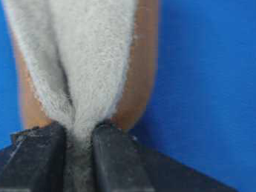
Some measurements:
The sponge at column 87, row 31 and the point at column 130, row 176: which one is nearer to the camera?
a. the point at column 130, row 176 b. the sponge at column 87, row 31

a.

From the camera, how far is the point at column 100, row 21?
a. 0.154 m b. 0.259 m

a.

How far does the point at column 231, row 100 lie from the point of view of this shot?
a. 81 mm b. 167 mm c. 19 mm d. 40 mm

b.

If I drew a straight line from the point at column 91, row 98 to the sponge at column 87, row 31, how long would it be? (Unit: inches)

0.9 in

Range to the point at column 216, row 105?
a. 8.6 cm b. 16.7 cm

b.

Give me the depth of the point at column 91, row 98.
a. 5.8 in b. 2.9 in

a.

